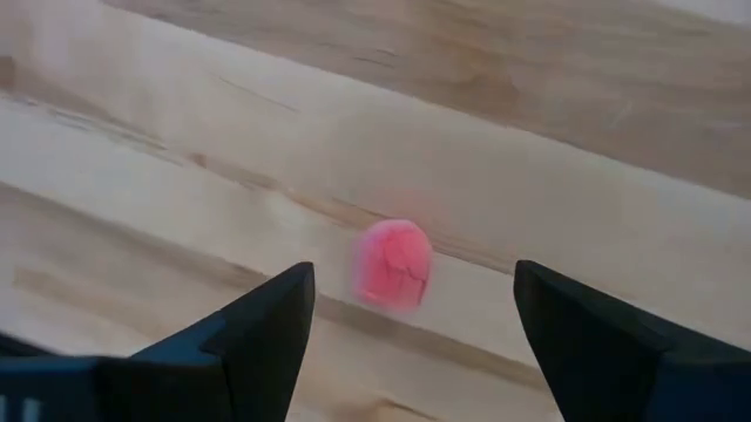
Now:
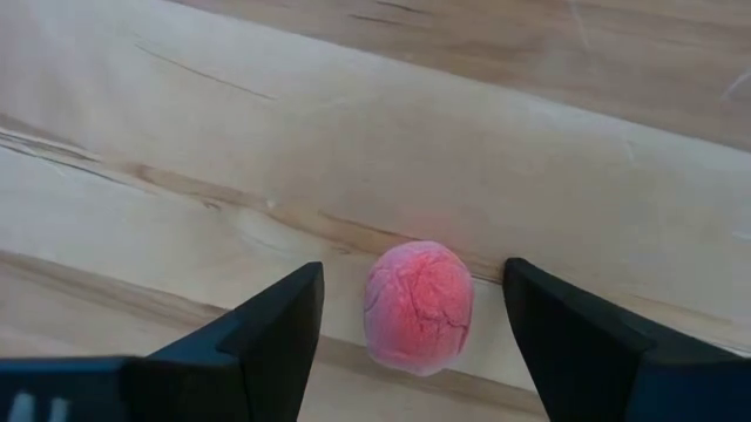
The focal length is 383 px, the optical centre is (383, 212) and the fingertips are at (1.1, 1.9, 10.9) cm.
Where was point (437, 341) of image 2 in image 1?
[400, 288]
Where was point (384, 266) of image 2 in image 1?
[368, 236]
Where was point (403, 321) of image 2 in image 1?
[375, 272]
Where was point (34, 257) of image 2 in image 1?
[112, 221]
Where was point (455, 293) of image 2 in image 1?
[418, 256]
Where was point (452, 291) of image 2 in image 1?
[416, 254]
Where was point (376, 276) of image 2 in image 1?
[361, 243]
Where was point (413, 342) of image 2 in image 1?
[382, 288]
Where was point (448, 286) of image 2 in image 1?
[414, 251]
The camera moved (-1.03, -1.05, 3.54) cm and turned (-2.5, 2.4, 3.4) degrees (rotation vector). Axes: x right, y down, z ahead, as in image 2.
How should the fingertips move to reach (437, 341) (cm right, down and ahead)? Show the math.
In image 1: (400, 288)
Lens distortion: small
Corrected for the turn = (400, 288) rotated by (2.5, -2.4, -3.4) degrees = (388, 270)
Disparity in y = 270 − 341 = -71 px
Pixels from centre = 270 − 212 = 58 px
Depth = (focal length × move down − pixels from centre × move ahead) ÷ disparity = (383 × (-1.05) − 58 × 3.54) ÷ (-71) = (-402.15 − 205.32) ÷ (-71) = -607.47 ÷ (-71) = 8.6 cm
Right of the camera = (x − centre x) × depth ÷ focal length = (437 − 383) × 8.6 ÷ 383 = 1.2 cm
Down from the camera = (y − centre y) × depth ÷ focal length = (341 − 212) × 8.6 ÷ 383 = 2.9 cm
From the fingertips = (right, down, depth) − fingertips = (1.2, 2.9, 8.6) − (1.1, 1.9, 10.9) = (0.1, 1.0, -2.3) cm
If I closed now, would that point be between the fingertips? maybe
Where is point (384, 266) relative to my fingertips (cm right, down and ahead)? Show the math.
In image 1: (368, 236)
Lens distortion: small
Corrected for the turn = (368, 236) rotated by (2.5, -2.4, -3.4) degrees = (353, 221)
Disparity in y = 221 − 266 = -45 px
Pixels from centre = 221 − 212 = 9 px
Depth = (focal length × move down − pixels from centre × move ahead) ÷ disparity = (383 × (-1.05) − 9 × 3.54) ÷ (-45) = (-402.15 − 31.86) ÷ (-45) = -434.01 ÷ (-45) = 9.6 cm
Right of the camera = (x − centre x) × depth ÷ focal length = (384 − 383) × 9.6 ÷ 383 = 0.0 cm
Down from the camera = (y − centre y) × depth ÷ focal length = (266 − 212) × 9.6 ÷ 383 = 1.4 cm
From the fingertips = (right, down, depth) − fingertips = (0.0, 1.4, 9.6) − (1.1, 1.9, 10.9) = (-1.1, -0.5, -1.3) cm
If I closed now, would that point be between the fingertips? yes
